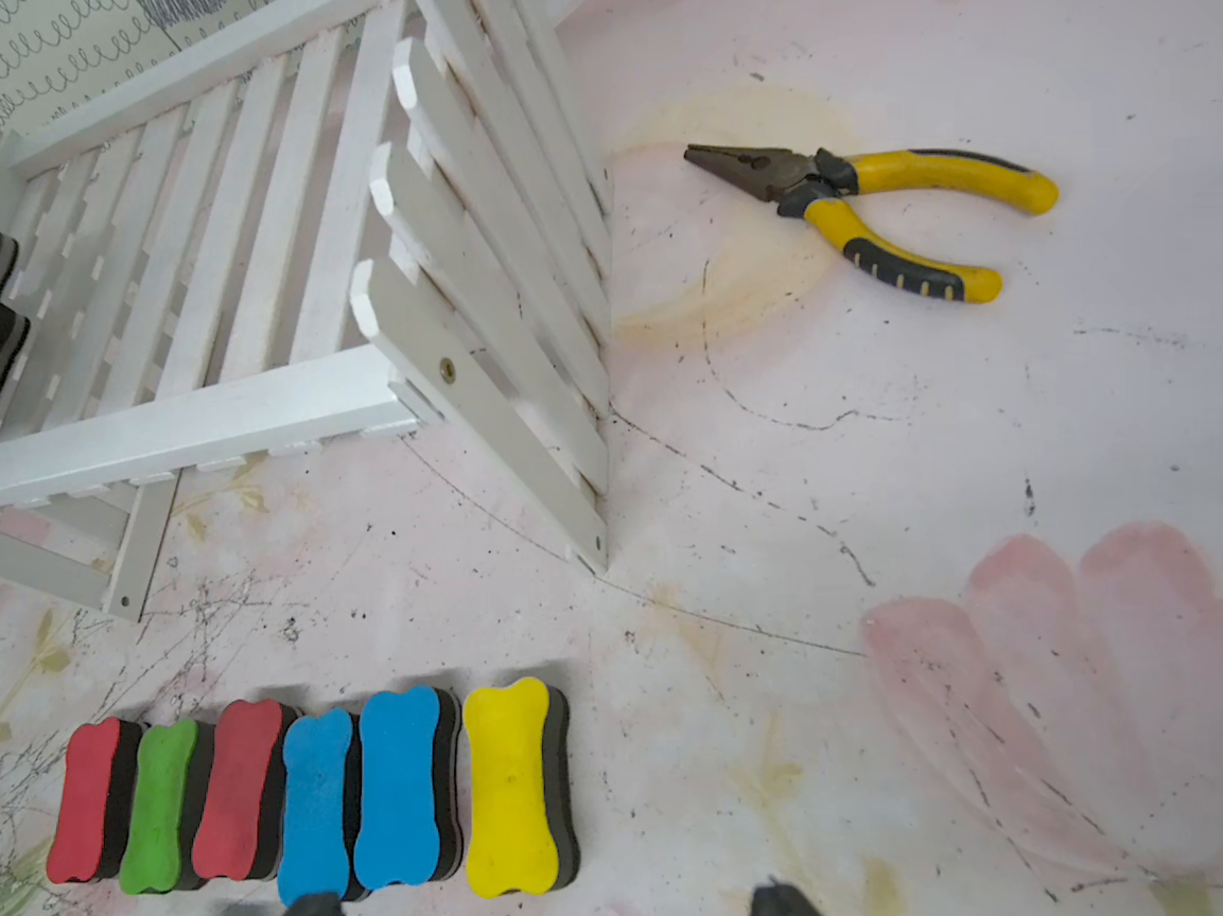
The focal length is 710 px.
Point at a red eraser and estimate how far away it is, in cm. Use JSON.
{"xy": [91, 837], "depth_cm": 34.2}
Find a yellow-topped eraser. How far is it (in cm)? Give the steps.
Location: (516, 722)
Edge pixels: (471, 790), (567, 783)
Apparent span = sqrt((567 - 471)^2 + (790 - 783)^2) = 96 px
True span ≈ 3.6 cm
Distance from the camera = focal length * true span / apparent span = 710 * 3.6 / 96 = 26.6 cm
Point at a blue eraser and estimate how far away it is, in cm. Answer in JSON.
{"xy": [409, 841], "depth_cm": 27.4}
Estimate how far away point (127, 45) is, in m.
0.59
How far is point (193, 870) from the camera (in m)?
0.32
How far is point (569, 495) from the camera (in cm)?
26.3
